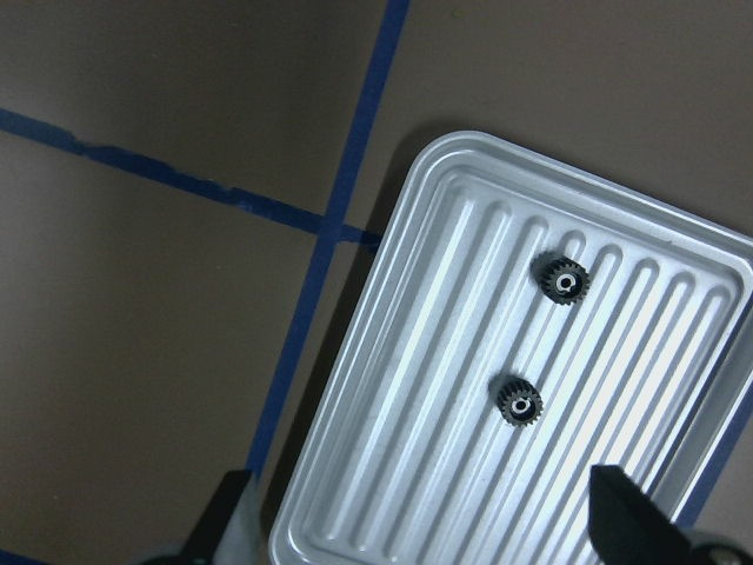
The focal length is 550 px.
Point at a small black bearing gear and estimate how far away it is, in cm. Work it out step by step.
Pixel: (519, 400)
Opposite edges: (509, 381), (529, 422)
Span in the image = √((529 − 509)² + (422 − 381)²) = 46 px
Real span ≈ 2.3 cm
Distance = focal length × real span / span in the image = 550 × 2.3 / 46 = 27.5 cm
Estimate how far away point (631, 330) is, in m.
0.28
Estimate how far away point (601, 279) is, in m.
0.27
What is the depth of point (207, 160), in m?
0.26
